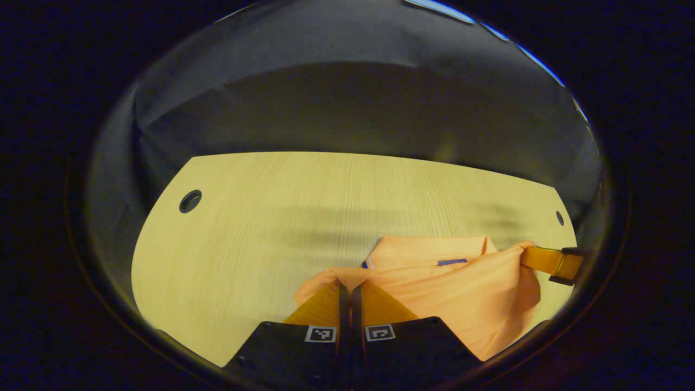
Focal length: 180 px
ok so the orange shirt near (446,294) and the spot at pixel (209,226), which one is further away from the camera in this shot That would be the spot at pixel (209,226).
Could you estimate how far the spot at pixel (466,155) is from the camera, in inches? I'd say 11.4 inches.
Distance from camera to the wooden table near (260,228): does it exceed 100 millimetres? Yes
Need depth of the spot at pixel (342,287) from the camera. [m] Its depth is about 0.125 metres.
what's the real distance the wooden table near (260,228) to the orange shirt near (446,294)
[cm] About 25.9 centimetres, straight-line.
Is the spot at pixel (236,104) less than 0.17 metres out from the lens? No
